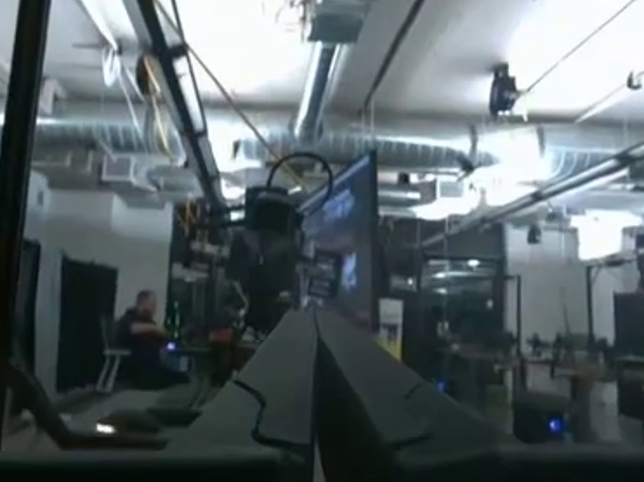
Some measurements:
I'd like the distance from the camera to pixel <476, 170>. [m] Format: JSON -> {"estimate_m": 5.32}
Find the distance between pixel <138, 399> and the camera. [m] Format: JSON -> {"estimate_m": 1.30}
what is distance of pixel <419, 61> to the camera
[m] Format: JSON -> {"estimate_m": 4.28}
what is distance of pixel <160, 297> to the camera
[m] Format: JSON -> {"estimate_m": 5.12}
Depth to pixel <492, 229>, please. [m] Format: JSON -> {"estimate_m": 5.64}
